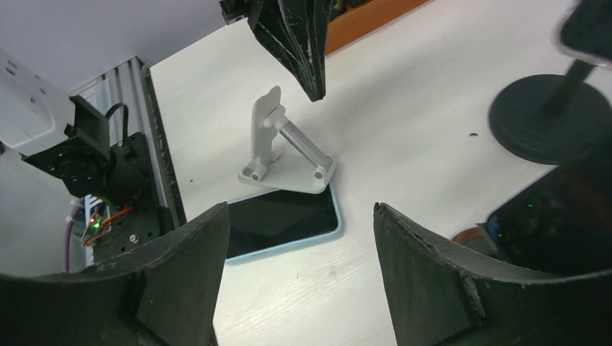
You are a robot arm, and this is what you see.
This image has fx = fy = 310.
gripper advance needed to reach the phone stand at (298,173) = 147 mm
